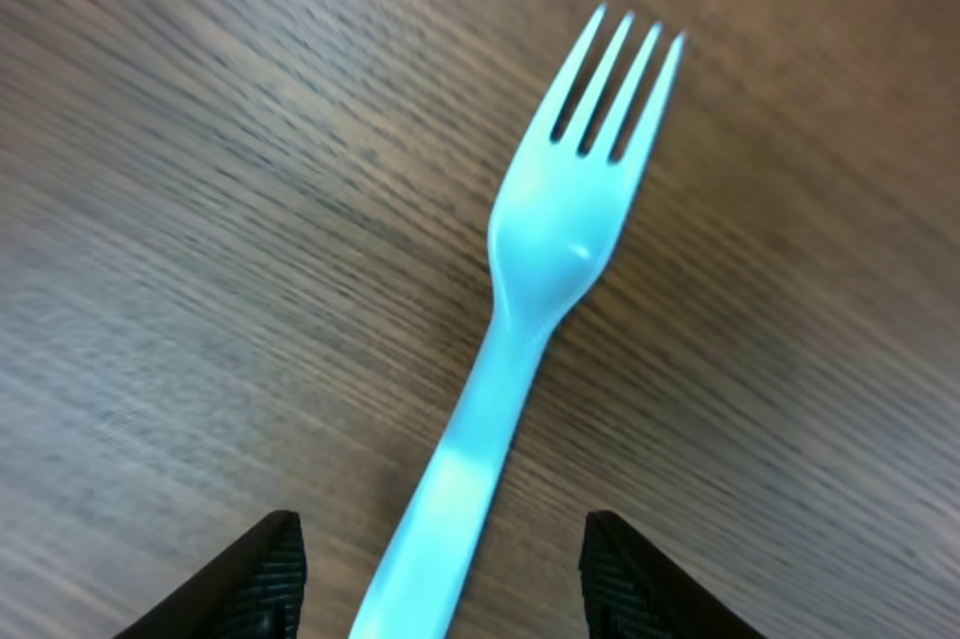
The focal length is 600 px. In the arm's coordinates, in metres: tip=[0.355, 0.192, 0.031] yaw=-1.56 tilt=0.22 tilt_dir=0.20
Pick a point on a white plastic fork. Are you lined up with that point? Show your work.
White plastic fork: pixel (568, 188)
Spot straight below the gripper: (453, 438)
Offset right in the image ≈ 0.023 m
Offset up in the image ≈ 0.055 m
Image right, in the arm's axes = (cos(yaw), sin(yaw)) = (cos(-1.56), sin(-1.56)) = (0.011, -1.000)
Image up, in the arm's axes = (-sin(yaw), cos(yaw)) = (1.000, 0.011)
Move = offset right · image right + offset up · image up = 0.023 · (0.011, -1.000) + 0.055 · (1.000, 0.011) = (0.055, -0.022) m
Target = tip + move = (0.355, 0.192) + (0.055, -0.022) = (0.410, 0.170) m
Distance to move = √(0.055² + (-0.022)²) = 0.059 m
Lined up (within 0.02 m)? 0.059 ≥ 0.02, so no
